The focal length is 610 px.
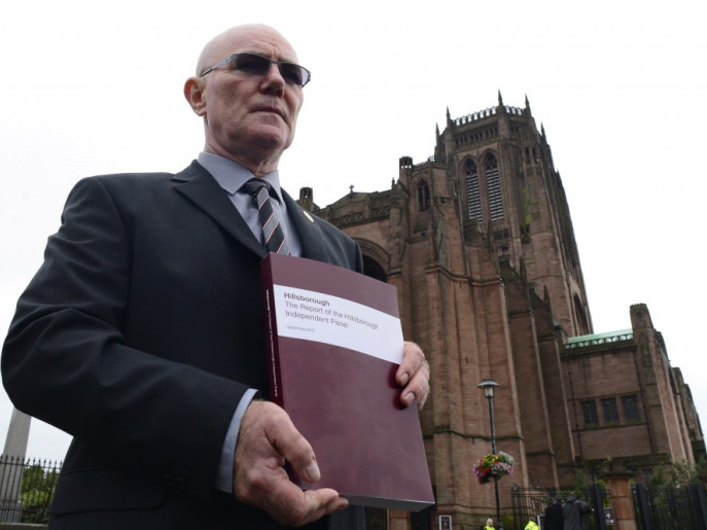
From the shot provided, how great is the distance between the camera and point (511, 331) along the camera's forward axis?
31.9m

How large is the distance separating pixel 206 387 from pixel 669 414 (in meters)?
40.2

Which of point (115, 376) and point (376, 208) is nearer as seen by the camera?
point (115, 376)

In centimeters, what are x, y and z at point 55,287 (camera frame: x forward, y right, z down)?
(124, -60, 5)

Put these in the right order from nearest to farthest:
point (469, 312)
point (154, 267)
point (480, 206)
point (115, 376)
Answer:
1. point (115, 376)
2. point (154, 267)
3. point (469, 312)
4. point (480, 206)

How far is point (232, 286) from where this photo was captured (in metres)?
1.42

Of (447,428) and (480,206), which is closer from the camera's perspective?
(447,428)

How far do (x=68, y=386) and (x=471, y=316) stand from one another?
26742 millimetres

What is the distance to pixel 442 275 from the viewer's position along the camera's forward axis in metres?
26.5

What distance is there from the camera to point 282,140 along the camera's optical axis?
167 centimetres

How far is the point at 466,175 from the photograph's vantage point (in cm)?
5626

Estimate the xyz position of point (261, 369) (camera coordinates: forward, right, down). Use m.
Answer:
(1.39, -0.21, 0.24)

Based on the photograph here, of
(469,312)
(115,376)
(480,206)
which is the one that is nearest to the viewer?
(115,376)

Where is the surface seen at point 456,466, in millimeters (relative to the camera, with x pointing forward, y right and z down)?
(22956, 3862, 7564)

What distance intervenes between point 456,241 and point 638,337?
15.6 metres

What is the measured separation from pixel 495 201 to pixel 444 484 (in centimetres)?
3553

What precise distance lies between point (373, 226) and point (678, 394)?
2891cm

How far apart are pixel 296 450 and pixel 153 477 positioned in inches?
13.7

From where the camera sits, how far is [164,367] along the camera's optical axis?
113 centimetres

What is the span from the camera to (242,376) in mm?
1353

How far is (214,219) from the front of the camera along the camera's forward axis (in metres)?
1.50

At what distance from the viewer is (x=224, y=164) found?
1.70 m

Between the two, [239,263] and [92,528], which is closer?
[92,528]
